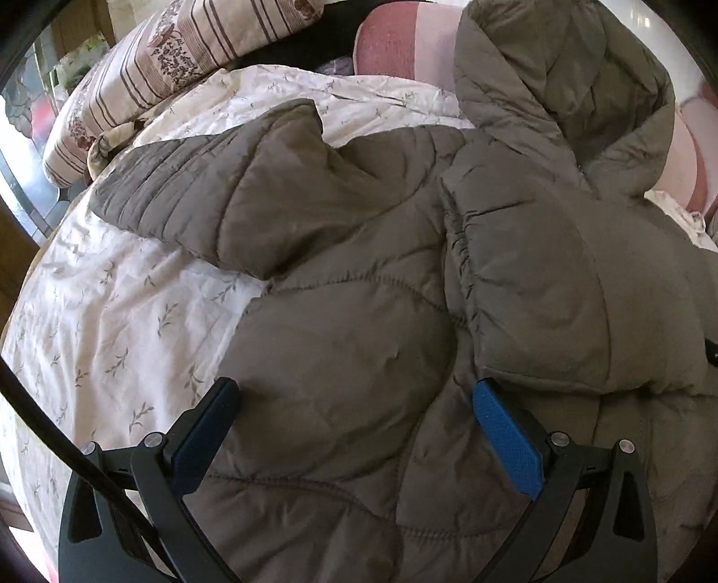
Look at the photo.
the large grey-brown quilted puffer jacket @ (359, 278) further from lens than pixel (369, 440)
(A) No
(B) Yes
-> (B) Yes
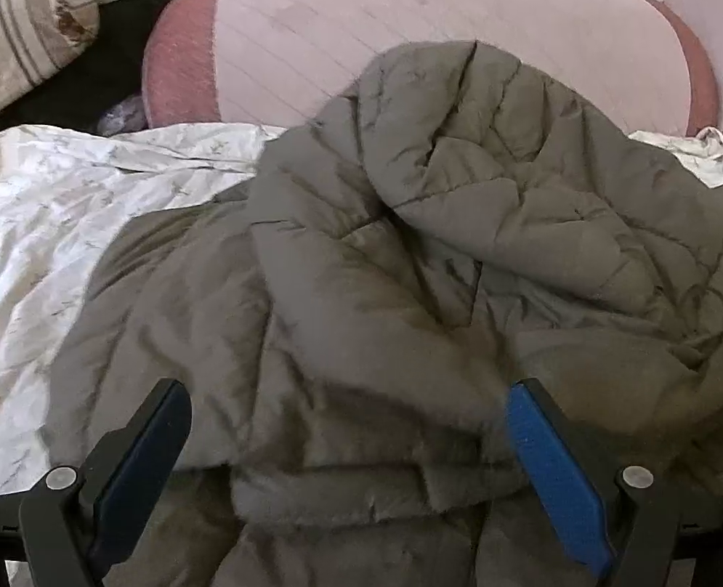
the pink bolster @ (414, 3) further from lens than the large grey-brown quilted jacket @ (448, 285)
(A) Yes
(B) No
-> (A) Yes
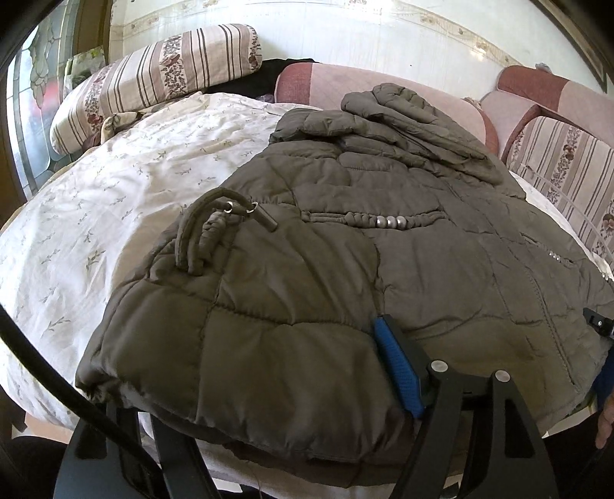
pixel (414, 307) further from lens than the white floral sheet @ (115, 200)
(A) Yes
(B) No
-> (B) No
